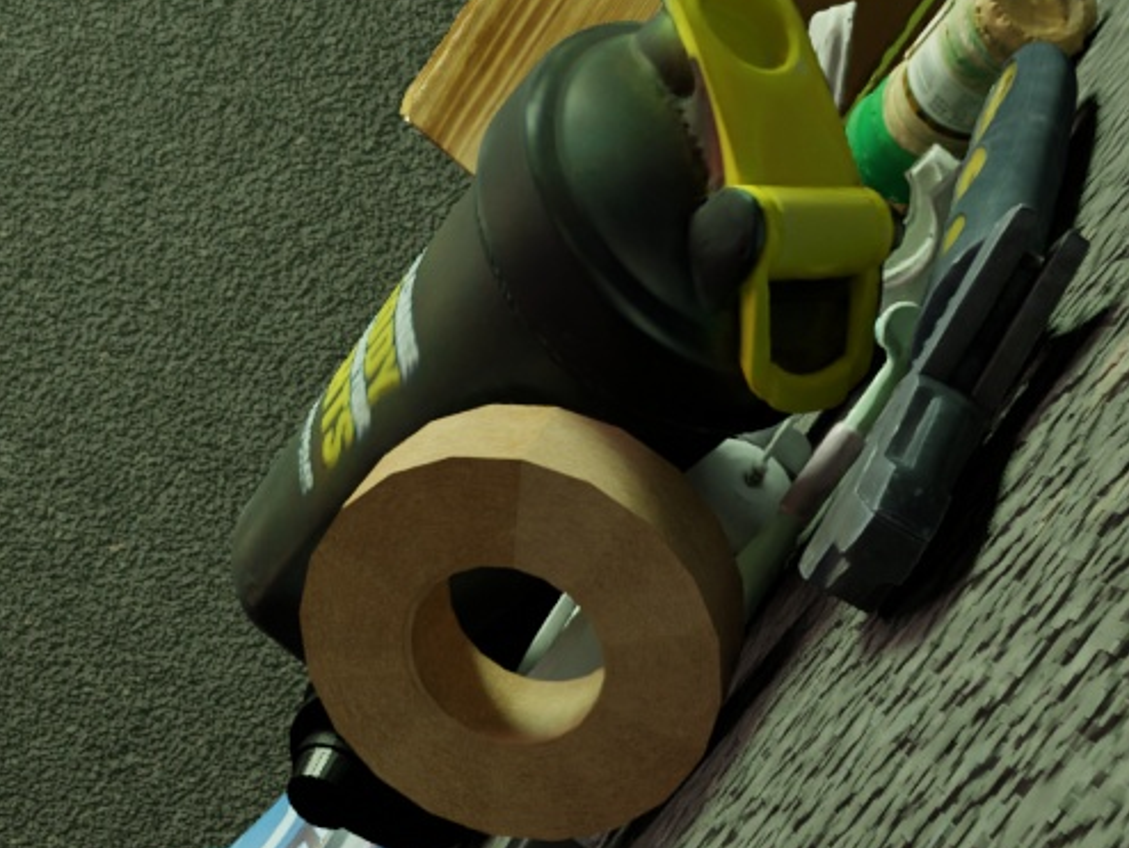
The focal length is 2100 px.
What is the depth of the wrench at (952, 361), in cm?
44.6
